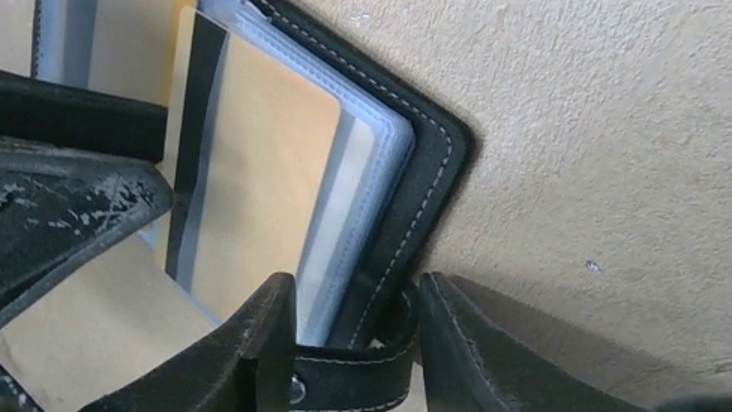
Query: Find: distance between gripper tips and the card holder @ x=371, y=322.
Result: 15 mm
